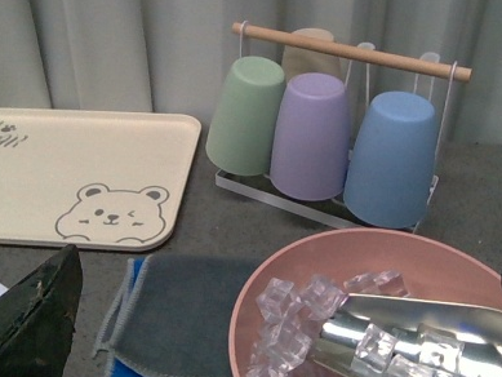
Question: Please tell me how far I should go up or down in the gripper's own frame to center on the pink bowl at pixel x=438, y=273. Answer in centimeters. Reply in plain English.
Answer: In the gripper frame, the vertical correction needed to align with the pink bowl at pixel x=438, y=273 is 20.3 cm down.

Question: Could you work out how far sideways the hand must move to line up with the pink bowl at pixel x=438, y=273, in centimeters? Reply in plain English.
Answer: The left/right gap between the gripper fingers and the pink bowl at pixel x=438, y=273 measures 13.8 cm right.

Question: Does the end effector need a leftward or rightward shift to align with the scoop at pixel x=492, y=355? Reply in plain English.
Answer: For alignment with the scoop at pixel x=492, y=355, the direction of travel is right.

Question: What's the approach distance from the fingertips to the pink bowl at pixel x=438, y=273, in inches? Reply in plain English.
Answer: In the gripper's forward direction, the gap from the tips to the pink bowl at pixel x=438, y=273 measures 8.0 in.

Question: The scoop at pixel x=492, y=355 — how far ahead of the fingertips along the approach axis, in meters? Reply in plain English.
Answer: The approach depth from the fingertips to the scoop at pixel x=492, y=355 is about 0.119 m.

